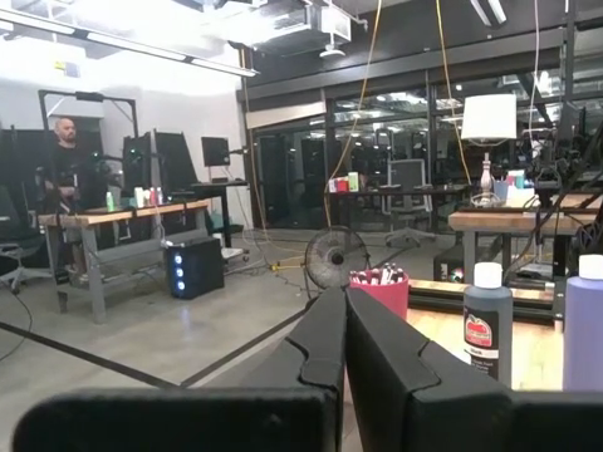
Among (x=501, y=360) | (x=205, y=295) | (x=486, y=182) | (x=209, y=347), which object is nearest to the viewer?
(x=501, y=360)

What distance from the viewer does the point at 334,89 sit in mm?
5054

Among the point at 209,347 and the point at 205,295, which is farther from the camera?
the point at 205,295

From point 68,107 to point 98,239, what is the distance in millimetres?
1568

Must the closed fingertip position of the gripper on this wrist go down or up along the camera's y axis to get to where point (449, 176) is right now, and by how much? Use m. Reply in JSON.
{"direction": "up", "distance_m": 0.565}

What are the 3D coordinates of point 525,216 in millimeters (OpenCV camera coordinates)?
(950, -40, 1690)

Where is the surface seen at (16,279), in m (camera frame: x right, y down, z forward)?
(-2.926, 0.551, 4.226)

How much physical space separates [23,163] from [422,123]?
14.226ft

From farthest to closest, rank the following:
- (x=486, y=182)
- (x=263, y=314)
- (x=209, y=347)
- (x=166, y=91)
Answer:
(x=166, y=91), (x=263, y=314), (x=209, y=347), (x=486, y=182)

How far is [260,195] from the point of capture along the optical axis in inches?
224.40

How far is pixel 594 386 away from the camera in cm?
42.8

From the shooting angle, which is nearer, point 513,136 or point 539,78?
point 513,136

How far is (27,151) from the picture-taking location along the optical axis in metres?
4.275

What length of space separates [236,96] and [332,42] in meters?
1.644

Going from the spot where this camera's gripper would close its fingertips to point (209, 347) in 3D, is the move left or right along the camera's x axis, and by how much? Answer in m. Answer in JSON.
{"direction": "left", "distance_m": 0.606}

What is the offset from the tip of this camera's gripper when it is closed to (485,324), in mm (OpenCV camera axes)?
(179, 83, 308)

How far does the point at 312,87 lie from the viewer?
5.186 m

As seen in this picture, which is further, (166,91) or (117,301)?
(166,91)

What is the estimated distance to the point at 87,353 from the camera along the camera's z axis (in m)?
2.658

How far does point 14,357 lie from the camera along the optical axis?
267.4cm

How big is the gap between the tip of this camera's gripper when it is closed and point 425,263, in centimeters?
392.0

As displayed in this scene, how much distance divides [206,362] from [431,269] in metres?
2.154

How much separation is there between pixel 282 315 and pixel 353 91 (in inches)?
120.81

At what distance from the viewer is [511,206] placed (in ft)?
6.360

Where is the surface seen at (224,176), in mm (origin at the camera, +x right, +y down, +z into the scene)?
(-780, -502, 4158)

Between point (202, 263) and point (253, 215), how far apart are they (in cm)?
206.8

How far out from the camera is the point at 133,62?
15.680 feet
